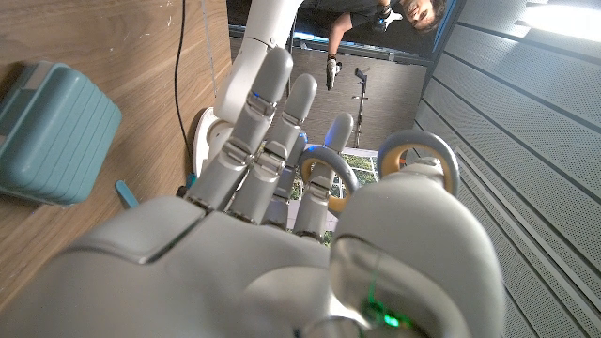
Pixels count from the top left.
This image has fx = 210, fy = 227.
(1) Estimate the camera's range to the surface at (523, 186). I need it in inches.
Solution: Roughly 45.2 in.
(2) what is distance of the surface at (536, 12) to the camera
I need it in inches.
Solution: Roughly 44.0 in.
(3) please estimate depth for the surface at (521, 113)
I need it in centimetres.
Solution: Roughly 119.4 cm.
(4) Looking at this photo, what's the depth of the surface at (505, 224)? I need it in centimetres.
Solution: Roughly 121.9 cm.
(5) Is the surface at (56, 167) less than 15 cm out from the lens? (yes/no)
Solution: No.
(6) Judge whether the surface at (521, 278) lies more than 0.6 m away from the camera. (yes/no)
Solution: Yes.
